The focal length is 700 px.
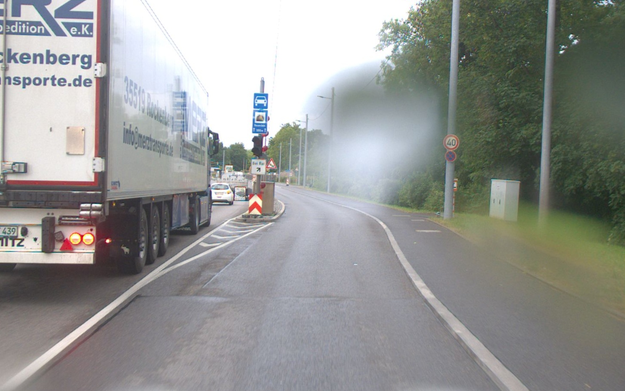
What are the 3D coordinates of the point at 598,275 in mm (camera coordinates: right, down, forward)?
(4506, 1193, 10991)

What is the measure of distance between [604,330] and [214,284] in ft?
17.6

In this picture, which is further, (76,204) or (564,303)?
(564,303)

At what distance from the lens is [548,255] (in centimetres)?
1388

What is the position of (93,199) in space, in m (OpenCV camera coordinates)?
(-2.32, 0.04, 7.38)

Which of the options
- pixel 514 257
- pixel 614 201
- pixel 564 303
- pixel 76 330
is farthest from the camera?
pixel 614 201

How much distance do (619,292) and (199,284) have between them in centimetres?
579

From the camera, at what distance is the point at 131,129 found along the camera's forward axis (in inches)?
364

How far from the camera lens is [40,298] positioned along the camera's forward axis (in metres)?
8.78

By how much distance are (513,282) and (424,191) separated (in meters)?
29.3

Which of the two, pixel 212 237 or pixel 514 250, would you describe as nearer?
pixel 514 250

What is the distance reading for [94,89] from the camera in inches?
288

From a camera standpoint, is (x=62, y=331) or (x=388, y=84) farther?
(x=388, y=84)

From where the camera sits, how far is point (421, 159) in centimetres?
4779

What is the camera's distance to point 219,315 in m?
7.93

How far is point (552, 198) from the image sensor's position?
2972cm

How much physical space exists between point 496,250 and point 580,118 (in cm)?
1397

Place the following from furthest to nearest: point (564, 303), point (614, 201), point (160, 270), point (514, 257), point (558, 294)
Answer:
point (614, 201) > point (514, 257) > point (160, 270) > point (558, 294) > point (564, 303)

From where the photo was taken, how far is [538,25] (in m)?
29.7

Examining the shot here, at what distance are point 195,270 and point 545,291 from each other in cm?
564

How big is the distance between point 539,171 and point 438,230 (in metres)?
9.38

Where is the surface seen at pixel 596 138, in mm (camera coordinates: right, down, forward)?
(10654, -2037, 26052)

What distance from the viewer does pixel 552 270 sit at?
11587 mm
